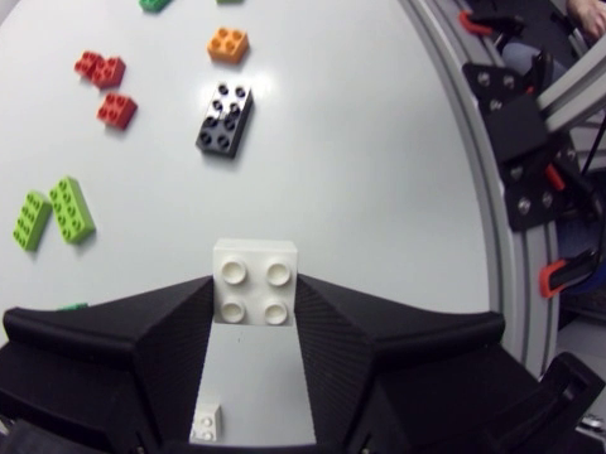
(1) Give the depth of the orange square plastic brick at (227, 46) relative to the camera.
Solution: about 229 mm
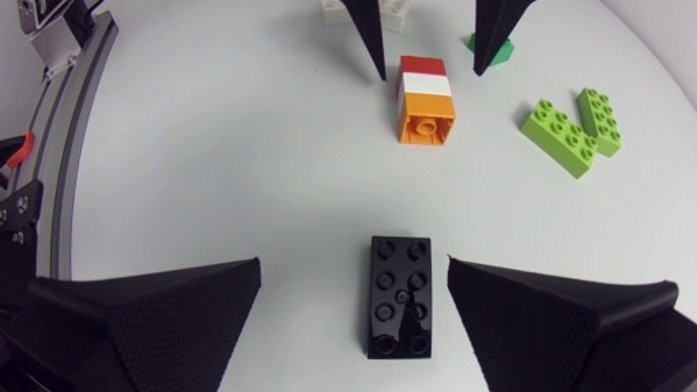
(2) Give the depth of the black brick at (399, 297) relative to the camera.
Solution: about 144 mm
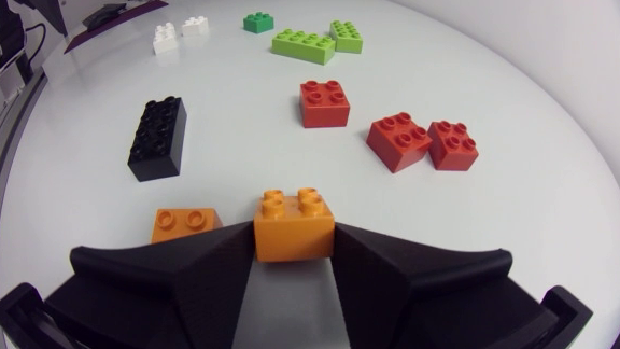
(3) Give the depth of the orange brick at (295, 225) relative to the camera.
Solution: about 93 mm
